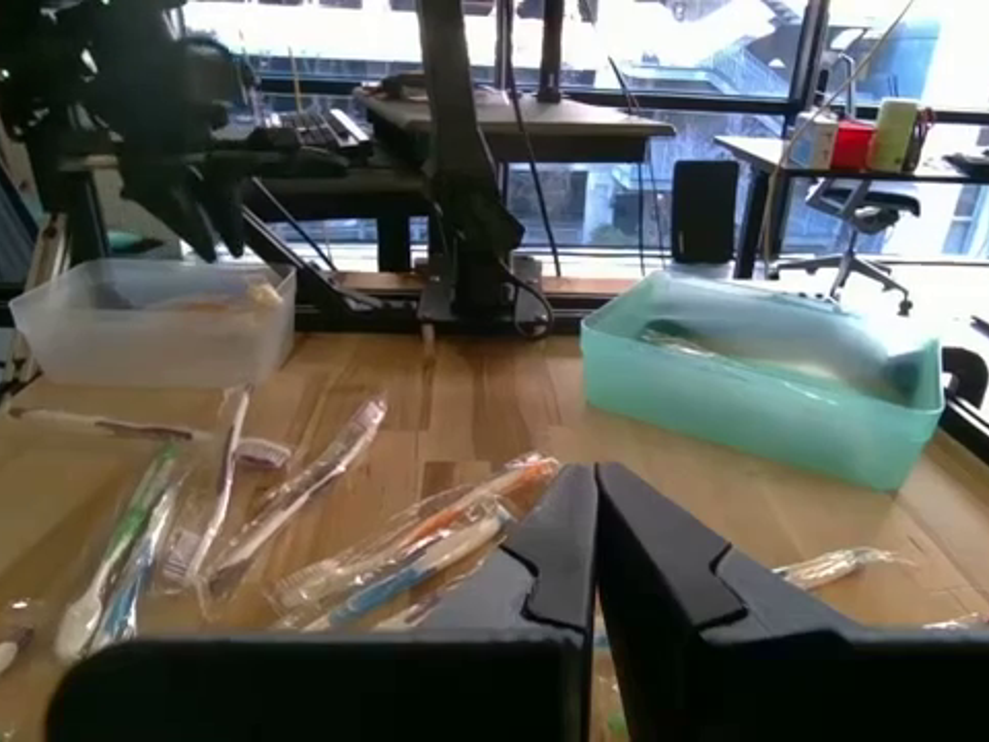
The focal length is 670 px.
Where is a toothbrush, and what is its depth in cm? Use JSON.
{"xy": [79, 625], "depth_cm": 29.8}
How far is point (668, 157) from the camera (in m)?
3.532
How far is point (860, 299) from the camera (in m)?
3.266
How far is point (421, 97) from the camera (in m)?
1.217
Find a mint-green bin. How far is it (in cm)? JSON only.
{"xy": [829, 357], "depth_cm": 61.3}
